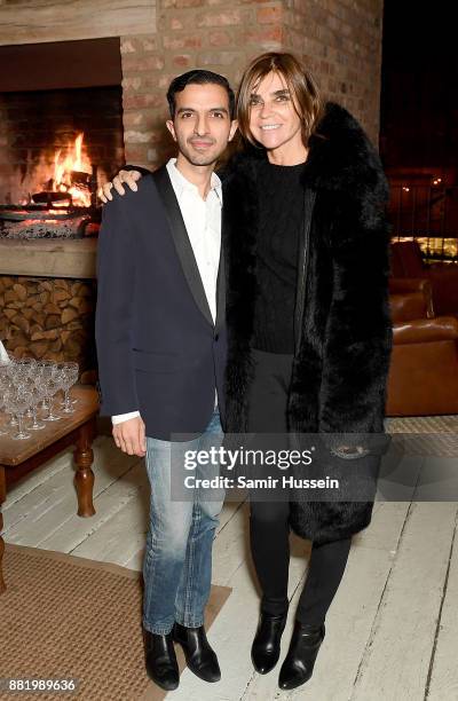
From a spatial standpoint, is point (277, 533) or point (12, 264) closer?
point (277, 533)

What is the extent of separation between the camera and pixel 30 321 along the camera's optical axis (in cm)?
422

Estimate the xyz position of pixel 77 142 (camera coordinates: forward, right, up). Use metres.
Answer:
(5.62, -1.17, 1.60)

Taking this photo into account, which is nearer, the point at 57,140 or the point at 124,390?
the point at 124,390

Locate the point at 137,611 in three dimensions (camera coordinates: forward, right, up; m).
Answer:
(2.34, -0.29, -0.83)

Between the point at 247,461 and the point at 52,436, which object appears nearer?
the point at 247,461

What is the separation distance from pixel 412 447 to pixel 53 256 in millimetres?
2175

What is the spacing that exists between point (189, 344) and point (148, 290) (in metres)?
0.17

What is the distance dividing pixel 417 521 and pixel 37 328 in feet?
7.88

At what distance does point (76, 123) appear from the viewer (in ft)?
18.5

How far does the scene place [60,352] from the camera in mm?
4176

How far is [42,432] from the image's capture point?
2.61 metres

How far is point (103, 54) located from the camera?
4.02 meters

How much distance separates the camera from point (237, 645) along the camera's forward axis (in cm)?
217

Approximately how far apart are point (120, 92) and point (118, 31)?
165cm

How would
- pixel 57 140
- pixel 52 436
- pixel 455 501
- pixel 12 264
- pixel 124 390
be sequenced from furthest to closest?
pixel 57 140, pixel 12 264, pixel 455 501, pixel 52 436, pixel 124 390

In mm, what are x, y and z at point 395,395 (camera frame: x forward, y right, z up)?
(3986, 911, -247)

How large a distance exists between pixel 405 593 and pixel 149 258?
4.76 ft

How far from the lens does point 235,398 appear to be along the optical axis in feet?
6.20

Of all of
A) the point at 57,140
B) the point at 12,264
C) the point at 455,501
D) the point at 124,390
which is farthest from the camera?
the point at 57,140

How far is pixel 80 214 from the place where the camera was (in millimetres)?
4363

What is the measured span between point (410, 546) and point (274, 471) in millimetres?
1018

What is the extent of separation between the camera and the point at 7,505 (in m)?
3.08
